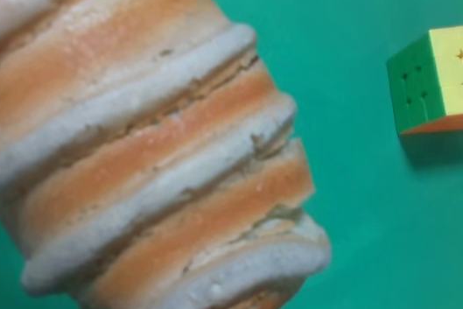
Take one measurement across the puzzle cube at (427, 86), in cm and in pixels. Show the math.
Actual span ≈ 6.7 cm
Endpoints: (424, 37), (431, 131)
Span in pixels = √((431 - 424)² + (131 - 37)²) = 94 px
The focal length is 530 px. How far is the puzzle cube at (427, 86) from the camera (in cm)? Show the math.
Distance from the camera = focal length × actual span / span in pixels = 530 × 6.7 / 94 = 37.8 cm
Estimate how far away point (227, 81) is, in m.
0.09
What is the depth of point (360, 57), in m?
0.40
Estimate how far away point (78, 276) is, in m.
0.09
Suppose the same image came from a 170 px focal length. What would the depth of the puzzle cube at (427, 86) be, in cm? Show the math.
Distance from the camera = focal length × actual span / span in pixels = 170 × 6.7 / 94 = 12.1 cm
